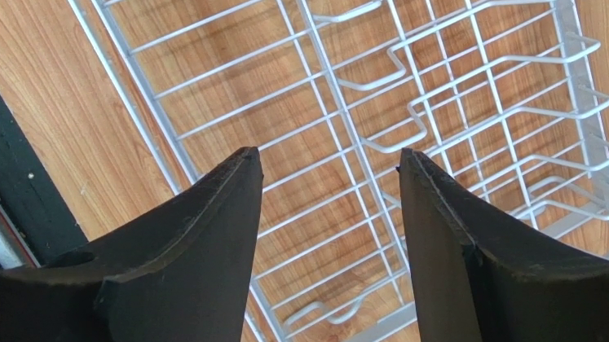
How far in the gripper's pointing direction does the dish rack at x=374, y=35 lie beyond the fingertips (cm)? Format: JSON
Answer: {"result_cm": 17.9}
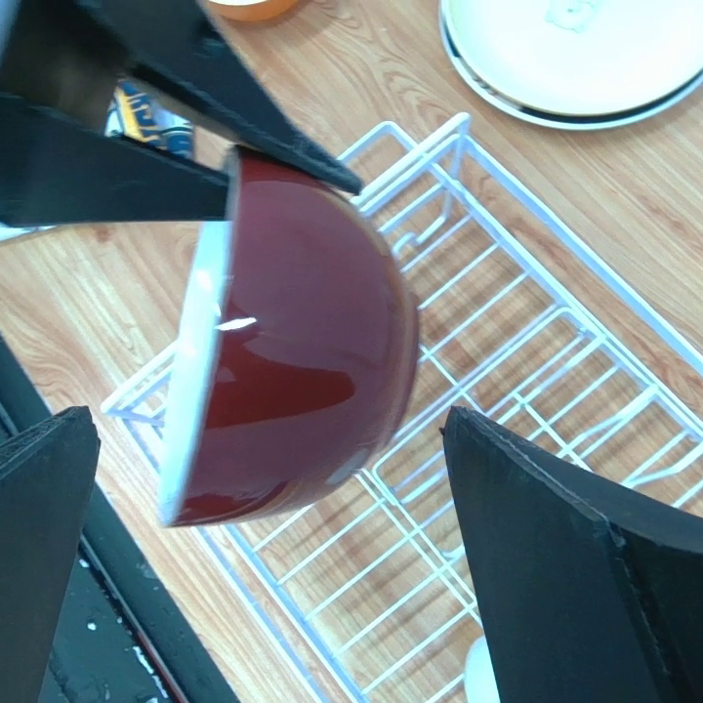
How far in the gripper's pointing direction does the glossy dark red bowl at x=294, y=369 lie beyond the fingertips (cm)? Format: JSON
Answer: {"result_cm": 1.0}
